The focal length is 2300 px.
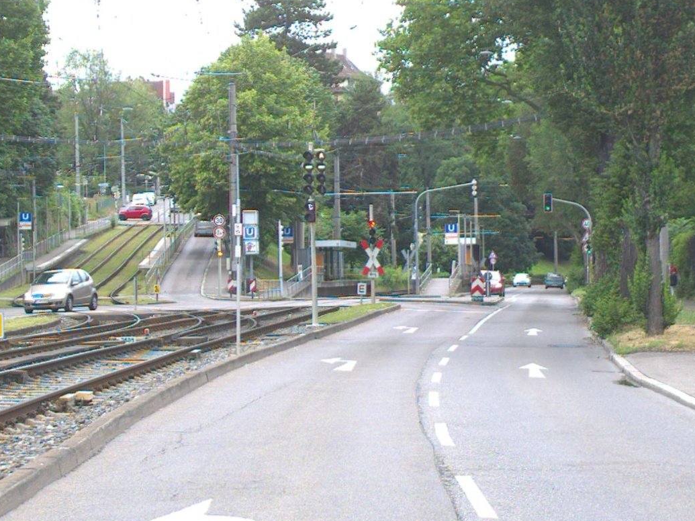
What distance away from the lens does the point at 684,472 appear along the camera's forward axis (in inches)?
718

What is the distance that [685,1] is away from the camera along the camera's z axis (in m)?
42.4

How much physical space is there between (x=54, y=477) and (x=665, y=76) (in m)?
28.2

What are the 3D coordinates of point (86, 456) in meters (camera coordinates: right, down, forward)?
(-1.99, 1.49, 17.44)

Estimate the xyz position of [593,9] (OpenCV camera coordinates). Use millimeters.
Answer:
(4620, -4690, 43579)

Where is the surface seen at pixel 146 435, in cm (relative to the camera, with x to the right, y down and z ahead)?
(-181, 157, 2066)

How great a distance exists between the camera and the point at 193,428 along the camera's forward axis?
849 inches

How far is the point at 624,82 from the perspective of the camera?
43070mm

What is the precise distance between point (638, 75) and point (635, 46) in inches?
48.4

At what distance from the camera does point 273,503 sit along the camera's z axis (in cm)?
1483

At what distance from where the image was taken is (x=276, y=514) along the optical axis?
46.3 feet

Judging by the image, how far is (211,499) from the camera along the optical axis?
49.6 feet

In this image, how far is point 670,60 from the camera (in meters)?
42.0

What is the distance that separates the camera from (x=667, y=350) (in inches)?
1624
